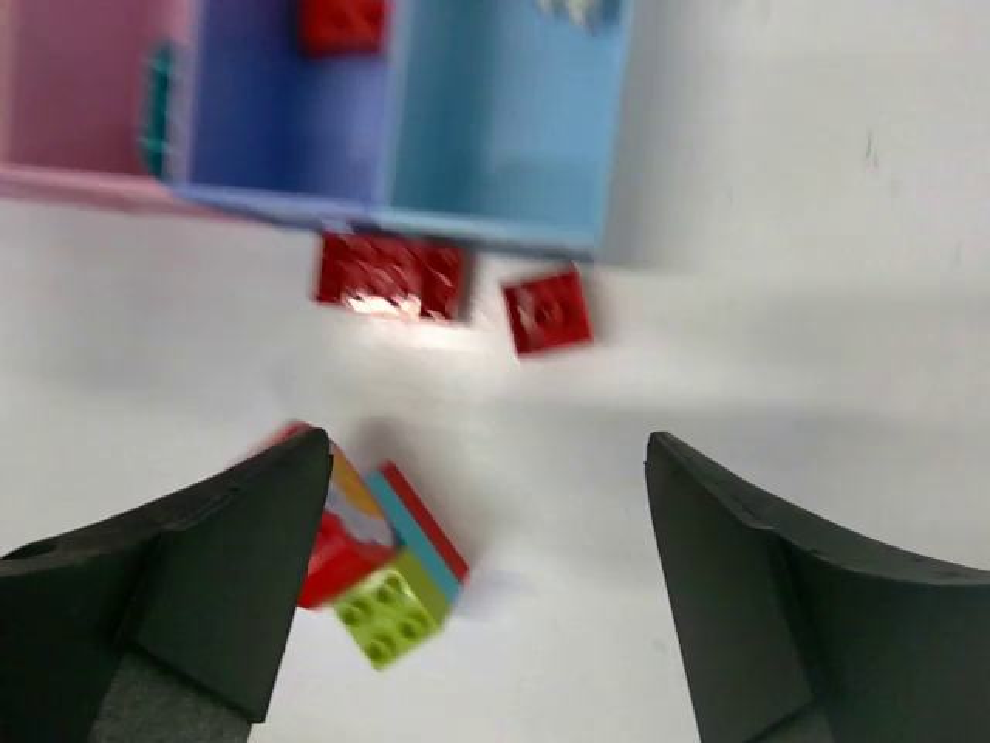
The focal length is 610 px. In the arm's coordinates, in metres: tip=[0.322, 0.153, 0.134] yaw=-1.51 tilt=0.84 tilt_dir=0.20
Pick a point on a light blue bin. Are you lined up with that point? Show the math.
Light blue bin: at (505, 124)
Going straight down, the gripper lands at: (540, 399)
Offset right in the image: about -0.015 m
Offset up in the image: about 0.119 m
Image right, in the arm's axes = (cos(yaw), sin(yaw)) = (cos(-1.51), sin(-1.51)) = (0.061, -0.998)
Image up, in the arm's axes = (-sin(yaw), cos(yaw)) = (0.998, 0.061)
Move = offset right * image right + offset up * image up = -0.015 * (0.061, -0.998) + 0.119 * (0.998, 0.061) = (0.118, 0.022) m
Target = tip + move = (0.322, 0.153) + (0.118, 0.022) = (0.440, 0.175) m
Length of the move = sqrt(0.118^2 + 0.022^2) = 0.120 m
Lined up (within 0.02 m)? 0.120 >= 0.02, so no
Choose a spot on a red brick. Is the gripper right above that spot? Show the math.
Red brick: at (344, 23)
Going straight down, the gripper lands at: (540, 399)
Offset right in the image: about -0.079 m
Offset up in the image: about 0.157 m
Image right, in the arm's axes = (cos(yaw), sin(yaw)) = (cos(-1.51), sin(-1.51)) = (0.061, -0.998)
Image up, in the arm's axes = (-sin(yaw), cos(yaw)) = (0.998, 0.061)
Move = offset right * image right + offset up * image up = -0.079 * (0.061, -0.998) + 0.157 * (0.998, 0.061) = (0.152, 0.088) m
Target = tip + move = (0.322, 0.153) + (0.152, 0.088) = (0.474, 0.241) m
Length of the move = sqrt(0.152^2 + 0.088^2) = 0.176 m
Lined up (within 0.02 m)? 0.176 >= 0.02, so no
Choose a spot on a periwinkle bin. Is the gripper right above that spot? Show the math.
Periwinkle bin: at (262, 110)
Going straight down, the gripper lands at: (540, 399)
Offset right in the image: about -0.110 m
Offset up in the image: about 0.120 m
Image right, in the arm's axes = (cos(yaw), sin(yaw)) = (cos(-1.51), sin(-1.51)) = (0.061, -0.998)
Image up, in the arm's axes = (-sin(yaw), cos(yaw)) = (0.998, 0.061)
Move = offset right * image right + offset up * image up = -0.110 * (0.061, -0.998) + 0.120 * (0.998, 0.061) = (0.113, 0.117) m
Target = tip + move = (0.322, 0.153) + (0.113, 0.117) = (0.435, 0.270) m
Length of the move = sqrt(0.113^2 + 0.117^2) = 0.163 m
Lined up (within 0.02 m)? 0.163 >= 0.02, so no
